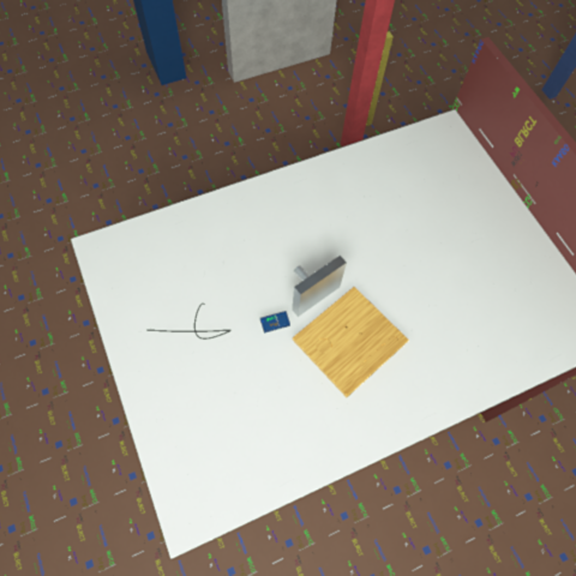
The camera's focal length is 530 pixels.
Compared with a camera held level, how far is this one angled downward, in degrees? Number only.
65
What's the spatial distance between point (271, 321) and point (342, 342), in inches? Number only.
6.1
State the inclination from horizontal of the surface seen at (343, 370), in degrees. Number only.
0
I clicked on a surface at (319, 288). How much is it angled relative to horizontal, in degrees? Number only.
89
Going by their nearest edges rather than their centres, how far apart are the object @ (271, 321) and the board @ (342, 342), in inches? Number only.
1.0
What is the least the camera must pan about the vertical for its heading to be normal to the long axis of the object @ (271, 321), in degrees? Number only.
17
